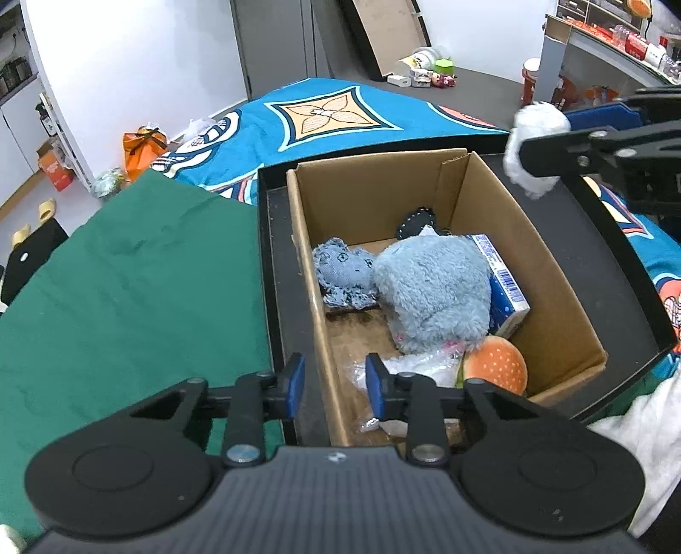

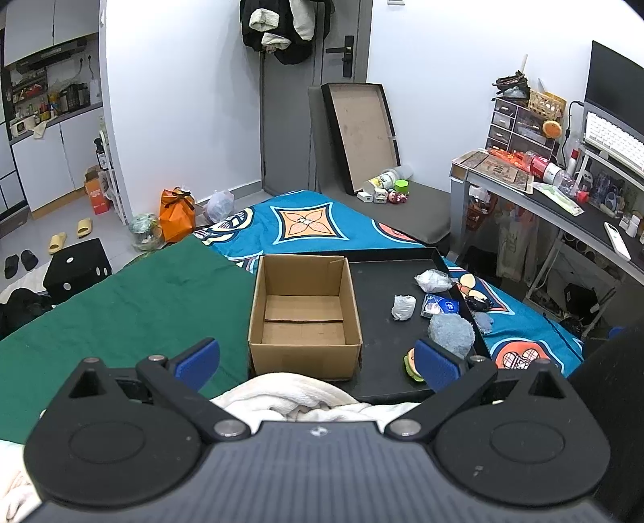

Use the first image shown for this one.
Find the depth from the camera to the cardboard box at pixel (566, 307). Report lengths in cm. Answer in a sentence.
It's 15.4 cm away.
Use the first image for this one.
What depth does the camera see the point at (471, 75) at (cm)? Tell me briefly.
Roughly 70.5 cm from the viewpoint.
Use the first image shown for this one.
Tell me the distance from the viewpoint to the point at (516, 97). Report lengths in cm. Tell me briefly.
Depth: 60.6 cm.
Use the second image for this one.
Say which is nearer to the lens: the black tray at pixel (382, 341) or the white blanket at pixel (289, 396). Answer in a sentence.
The white blanket is the nearer one.
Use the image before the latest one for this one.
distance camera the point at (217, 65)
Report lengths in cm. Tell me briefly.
Close to 120.2 cm.
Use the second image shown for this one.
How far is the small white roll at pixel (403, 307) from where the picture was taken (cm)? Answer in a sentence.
I'd say 53.3 cm.
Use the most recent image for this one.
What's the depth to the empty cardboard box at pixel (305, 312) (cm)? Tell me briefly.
Approximately 54.7 cm.
